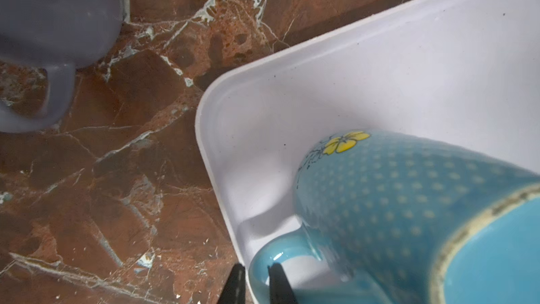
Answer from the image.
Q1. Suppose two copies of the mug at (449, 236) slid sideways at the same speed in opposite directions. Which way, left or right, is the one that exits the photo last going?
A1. Left.

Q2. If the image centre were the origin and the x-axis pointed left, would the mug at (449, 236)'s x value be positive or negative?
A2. Negative.

